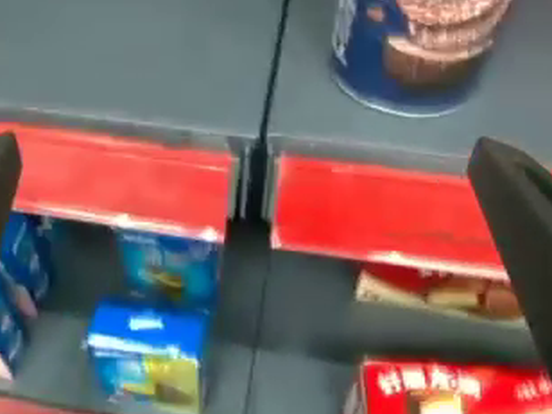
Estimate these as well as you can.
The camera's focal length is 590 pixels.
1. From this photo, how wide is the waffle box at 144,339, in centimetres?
approx. 9.7 centimetres
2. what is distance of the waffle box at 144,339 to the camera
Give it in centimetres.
approx. 48.1 centimetres
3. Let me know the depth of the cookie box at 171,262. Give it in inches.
approx. 22.3 inches
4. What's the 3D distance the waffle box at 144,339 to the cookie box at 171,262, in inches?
approx. 4.0 inches
